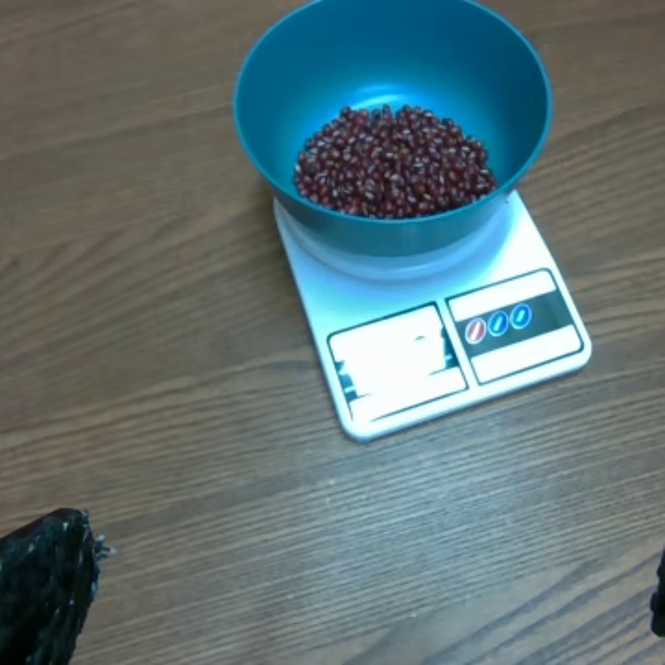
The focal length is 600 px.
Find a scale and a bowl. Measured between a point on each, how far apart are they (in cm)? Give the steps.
Scale: at (449, 324), depth ≈ 35.0 cm
Bowl: at (433, 54), depth ≈ 37.3 cm
Difference across the image ≈ 16.9 cm
Depth difference = 37.3 - 35.0 = 2.3 cm
Straight-line distance = √(difference across the image² + depth difference²) = √(16.9² + 2.3²) = 17.1 cm
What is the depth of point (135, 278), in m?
0.39
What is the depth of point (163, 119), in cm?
44.4
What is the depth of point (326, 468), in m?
0.33
